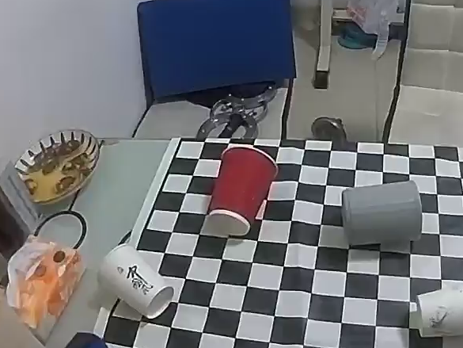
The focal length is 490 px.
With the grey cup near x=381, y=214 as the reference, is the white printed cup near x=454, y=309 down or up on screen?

down

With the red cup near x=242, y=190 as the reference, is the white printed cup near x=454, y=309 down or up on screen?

down

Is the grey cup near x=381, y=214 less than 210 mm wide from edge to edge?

Yes

